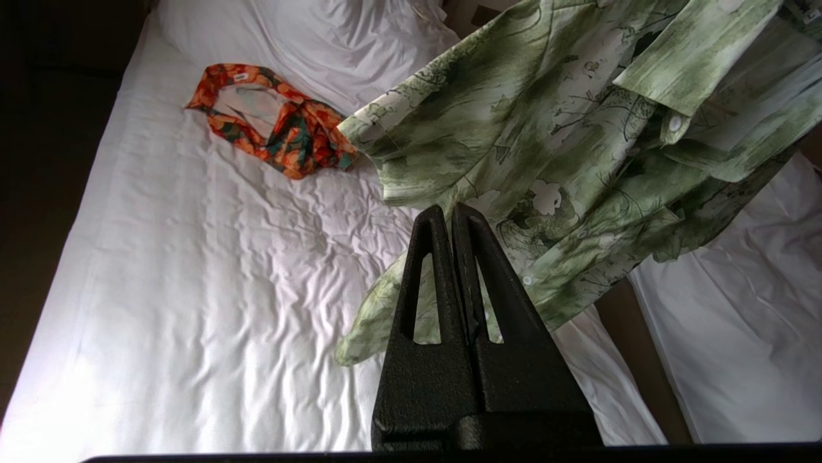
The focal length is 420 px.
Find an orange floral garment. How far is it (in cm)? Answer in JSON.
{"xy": [300, 145], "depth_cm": 101.8}
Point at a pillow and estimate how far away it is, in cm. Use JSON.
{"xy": [343, 47], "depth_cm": 105.7}
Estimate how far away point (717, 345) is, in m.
1.284
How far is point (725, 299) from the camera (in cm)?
130.2
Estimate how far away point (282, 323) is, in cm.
78.0
